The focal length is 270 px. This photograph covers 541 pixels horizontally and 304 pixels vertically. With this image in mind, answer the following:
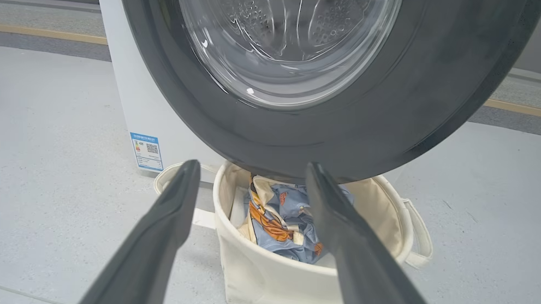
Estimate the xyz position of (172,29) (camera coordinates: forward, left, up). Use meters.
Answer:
(0.415, 0.156, 0.197)

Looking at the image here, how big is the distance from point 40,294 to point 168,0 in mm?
558

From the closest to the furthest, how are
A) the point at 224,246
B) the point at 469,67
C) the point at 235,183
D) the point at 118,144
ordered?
the point at 469,67
the point at 224,246
the point at 235,183
the point at 118,144

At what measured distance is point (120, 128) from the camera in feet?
2.79

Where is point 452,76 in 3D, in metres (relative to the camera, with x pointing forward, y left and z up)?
(0.225, -0.155, 0.064)

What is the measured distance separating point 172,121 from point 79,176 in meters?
0.34

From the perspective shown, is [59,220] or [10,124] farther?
[10,124]

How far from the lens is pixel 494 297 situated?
563mm

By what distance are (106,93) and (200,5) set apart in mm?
791

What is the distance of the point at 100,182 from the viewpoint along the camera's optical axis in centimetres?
67.7

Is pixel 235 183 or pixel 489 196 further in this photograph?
pixel 489 196

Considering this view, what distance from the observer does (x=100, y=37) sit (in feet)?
3.79

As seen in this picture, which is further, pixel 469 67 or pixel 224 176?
pixel 224 176

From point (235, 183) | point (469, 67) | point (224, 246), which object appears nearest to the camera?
point (469, 67)

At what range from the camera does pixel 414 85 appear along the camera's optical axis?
0.25 meters

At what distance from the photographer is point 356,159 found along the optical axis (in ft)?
1.05

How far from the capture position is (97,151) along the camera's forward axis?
761 millimetres

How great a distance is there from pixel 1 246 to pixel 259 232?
54.3cm

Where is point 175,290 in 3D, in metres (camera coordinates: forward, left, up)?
(0.497, 0.175, -0.257)

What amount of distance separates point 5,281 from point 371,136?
676 mm

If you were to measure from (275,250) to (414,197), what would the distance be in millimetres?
531

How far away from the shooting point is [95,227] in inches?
22.77

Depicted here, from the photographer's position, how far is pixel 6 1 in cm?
133.7
